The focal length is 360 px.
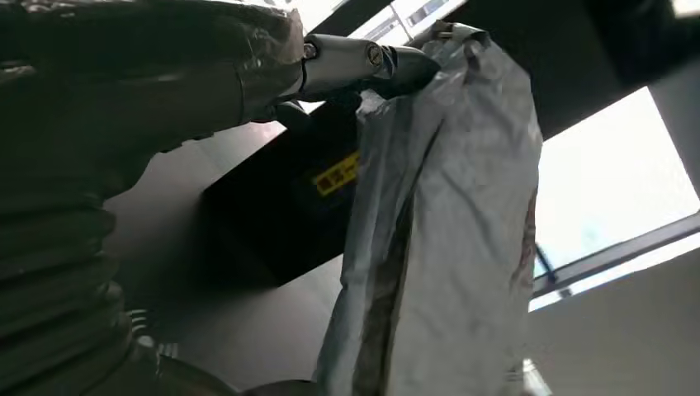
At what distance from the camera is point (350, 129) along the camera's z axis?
13.43 inches

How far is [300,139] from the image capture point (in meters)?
0.357

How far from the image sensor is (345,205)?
14.61 inches
